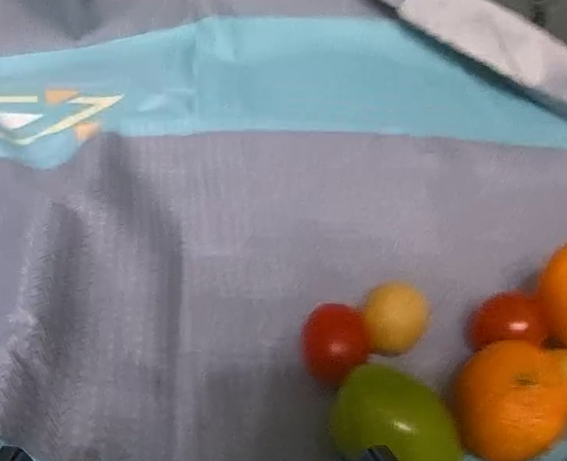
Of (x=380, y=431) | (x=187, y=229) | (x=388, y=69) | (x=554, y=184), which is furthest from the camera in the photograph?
(x=388, y=69)

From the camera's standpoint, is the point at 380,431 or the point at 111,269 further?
the point at 111,269

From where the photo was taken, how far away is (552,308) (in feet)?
0.538

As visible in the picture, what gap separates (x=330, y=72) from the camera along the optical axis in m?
0.382

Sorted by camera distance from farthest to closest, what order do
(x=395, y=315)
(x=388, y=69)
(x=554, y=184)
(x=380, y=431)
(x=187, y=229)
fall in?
(x=388, y=69)
(x=554, y=184)
(x=187, y=229)
(x=395, y=315)
(x=380, y=431)

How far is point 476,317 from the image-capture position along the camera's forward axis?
0.588 feet

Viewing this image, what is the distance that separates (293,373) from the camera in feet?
0.554

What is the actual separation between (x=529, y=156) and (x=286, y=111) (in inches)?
6.21

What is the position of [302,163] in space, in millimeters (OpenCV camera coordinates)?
(10, -33, 235)

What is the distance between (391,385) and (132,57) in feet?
1.202

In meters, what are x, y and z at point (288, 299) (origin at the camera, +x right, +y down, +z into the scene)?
(0.002, 0.028, 0.193)

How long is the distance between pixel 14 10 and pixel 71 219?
0.346 meters

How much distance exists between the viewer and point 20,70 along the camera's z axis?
393mm

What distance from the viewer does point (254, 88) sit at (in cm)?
34.6

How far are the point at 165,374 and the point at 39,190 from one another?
99 millimetres

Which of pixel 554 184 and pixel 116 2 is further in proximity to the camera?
pixel 116 2

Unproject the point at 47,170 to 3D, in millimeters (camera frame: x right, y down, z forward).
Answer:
(-113, -33, 216)

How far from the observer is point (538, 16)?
47.2 centimetres

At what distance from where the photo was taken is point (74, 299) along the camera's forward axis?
0.508 ft

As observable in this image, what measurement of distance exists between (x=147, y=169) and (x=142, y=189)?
15 millimetres

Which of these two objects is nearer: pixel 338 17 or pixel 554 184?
pixel 554 184

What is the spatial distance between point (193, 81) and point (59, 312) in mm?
251

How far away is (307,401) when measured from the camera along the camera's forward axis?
160 millimetres
